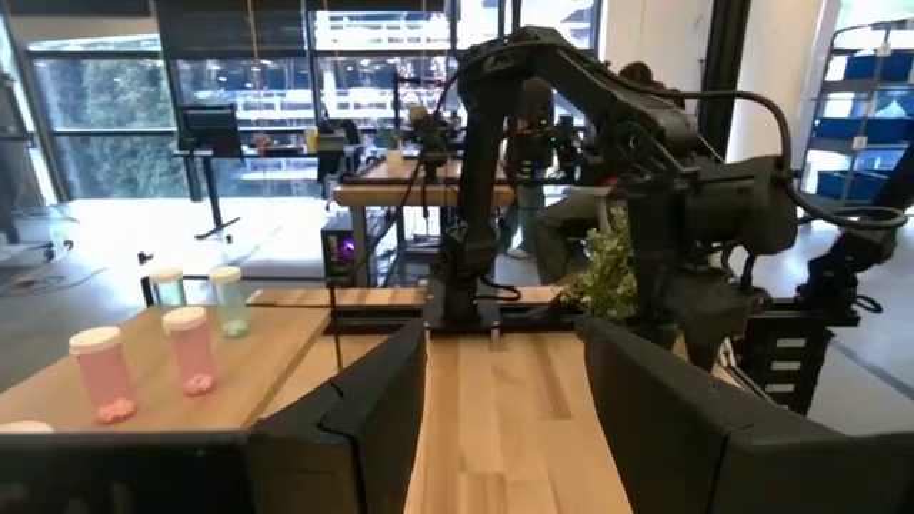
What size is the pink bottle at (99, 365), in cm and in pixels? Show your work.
Actual size ≈ 6.4 cm
Endpoints: (91, 329), (113, 422)
Size in the image = √((113 - 91)² + (422 - 329)²) = 96 px
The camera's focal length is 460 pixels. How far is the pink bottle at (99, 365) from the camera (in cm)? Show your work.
Depth = focal length · actual size / size in the image = 460 · 6.4 / 96 = 30.7 cm
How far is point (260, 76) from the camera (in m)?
4.121
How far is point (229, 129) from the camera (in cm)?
384.4
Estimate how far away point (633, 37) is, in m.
4.362
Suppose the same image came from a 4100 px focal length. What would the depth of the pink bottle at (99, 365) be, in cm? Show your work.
Depth = focal length · actual size / size in the image = 4100 · 6.4 / 96 = 273.3 cm
